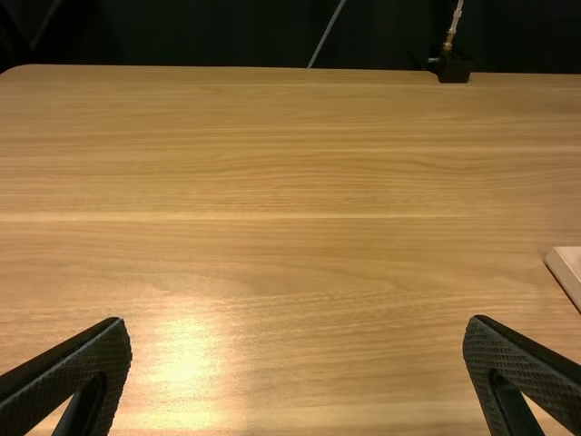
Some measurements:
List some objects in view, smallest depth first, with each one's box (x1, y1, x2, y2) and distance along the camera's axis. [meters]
1. light wooden board: [0, 66, 581, 436], 0.282 m
2. black clamp mount: [428, 0, 473, 84], 0.536 m

